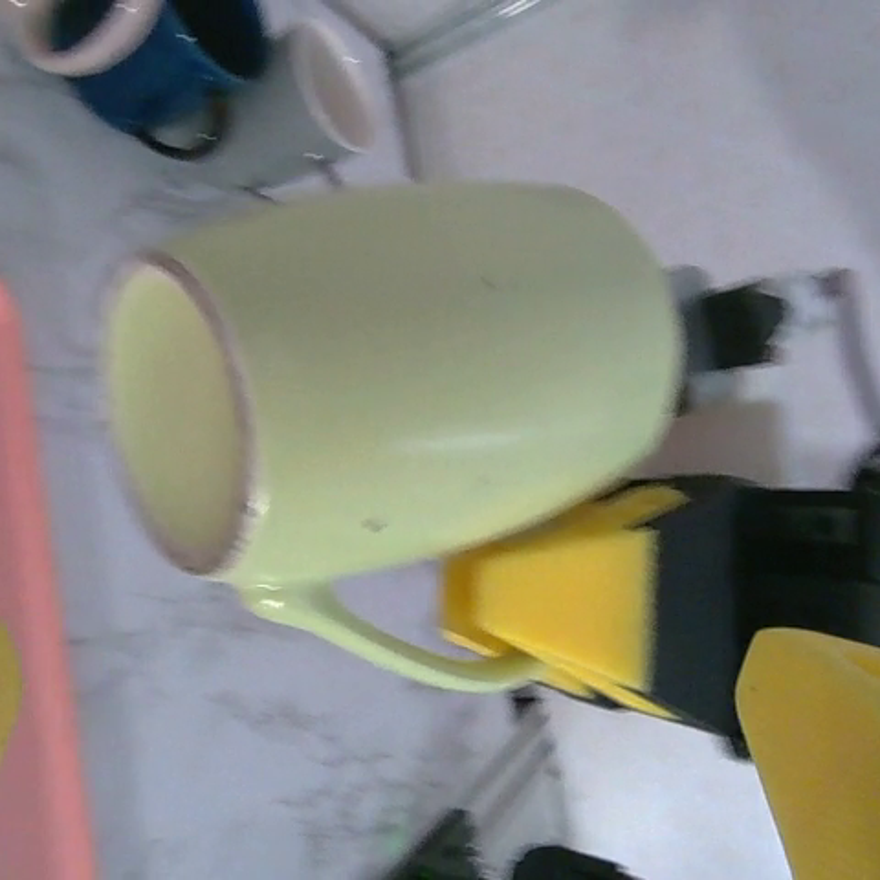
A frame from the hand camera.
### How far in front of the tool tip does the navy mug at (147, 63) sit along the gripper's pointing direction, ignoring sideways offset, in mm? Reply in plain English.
The gripper's remaining advance to be level with the navy mug at (147, 63) is 333 millimeters.

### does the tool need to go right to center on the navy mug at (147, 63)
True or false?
false

